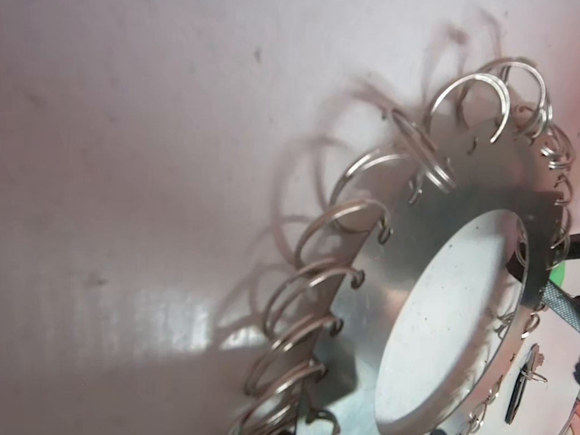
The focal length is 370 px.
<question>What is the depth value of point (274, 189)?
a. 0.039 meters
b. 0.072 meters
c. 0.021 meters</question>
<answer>b.</answer>
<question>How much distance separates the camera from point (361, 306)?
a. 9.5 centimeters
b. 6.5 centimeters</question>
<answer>a.</answer>
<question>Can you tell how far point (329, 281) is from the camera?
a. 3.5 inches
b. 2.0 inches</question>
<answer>a.</answer>
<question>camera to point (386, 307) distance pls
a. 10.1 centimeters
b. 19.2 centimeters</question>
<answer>a.</answer>
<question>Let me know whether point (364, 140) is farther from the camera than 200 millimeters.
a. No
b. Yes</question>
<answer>a.</answer>
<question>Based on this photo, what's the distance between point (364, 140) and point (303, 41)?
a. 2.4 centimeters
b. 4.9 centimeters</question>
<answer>a.</answer>
